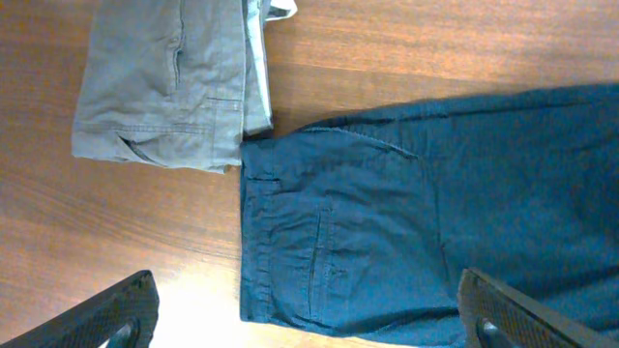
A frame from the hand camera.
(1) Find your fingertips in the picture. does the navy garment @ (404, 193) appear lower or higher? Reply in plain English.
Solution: In the picture, the navy garment @ (404, 193) appears higher than the fingertips.
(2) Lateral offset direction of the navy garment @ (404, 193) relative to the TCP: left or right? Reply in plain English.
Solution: Relative to my fingers, the navy garment @ (404, 193) is on my right.
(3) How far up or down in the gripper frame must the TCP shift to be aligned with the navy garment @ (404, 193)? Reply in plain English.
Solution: The gripper's vertical error to the navy garment @ (404, 193), expressed in its own frame, is 11.3 centimeters down.
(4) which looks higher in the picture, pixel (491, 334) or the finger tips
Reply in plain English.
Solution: The finger tips are higher in the picture.
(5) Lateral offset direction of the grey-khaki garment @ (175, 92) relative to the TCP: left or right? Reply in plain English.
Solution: Relative to my fingers, the grey-khaki garment @ (175, 92) is on my left.
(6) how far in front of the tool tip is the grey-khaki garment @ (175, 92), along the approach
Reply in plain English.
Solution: Projected onto the approach axis, the distance from the fingertips to the grey-khaki garment @ (175, 92) comes to 33.6 centimeters.
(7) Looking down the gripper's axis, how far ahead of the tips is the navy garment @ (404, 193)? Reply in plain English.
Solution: Only counting the approach direction, the navy garment @ (404, 193) is forward of the fingertip plane by 25.7 centimeters.
